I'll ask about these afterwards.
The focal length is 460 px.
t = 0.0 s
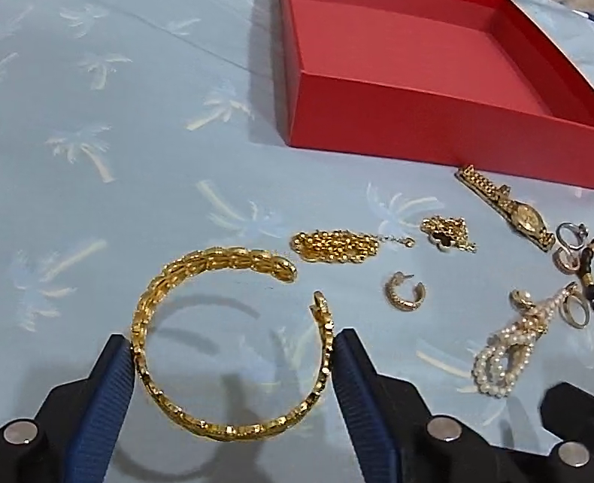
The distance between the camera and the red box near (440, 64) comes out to 36.3 centimetres.
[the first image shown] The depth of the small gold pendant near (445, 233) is 22.9 centimetres.
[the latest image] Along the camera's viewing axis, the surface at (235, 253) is 13.9 centimetres out.
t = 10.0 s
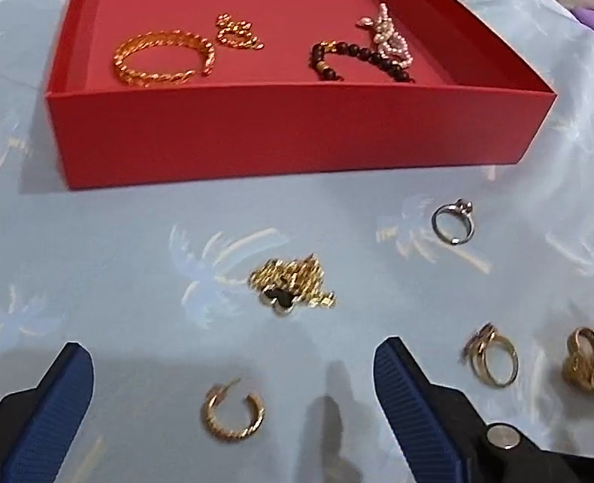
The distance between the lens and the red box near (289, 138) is 18.5 centimetres.
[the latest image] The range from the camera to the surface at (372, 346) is 15.6 centimetres.
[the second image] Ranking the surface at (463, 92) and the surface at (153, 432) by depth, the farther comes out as the surface at (463, 92).
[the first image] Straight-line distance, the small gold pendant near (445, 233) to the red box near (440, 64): 20.4 centimetres.
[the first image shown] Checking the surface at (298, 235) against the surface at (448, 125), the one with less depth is the surface at (298, 235).
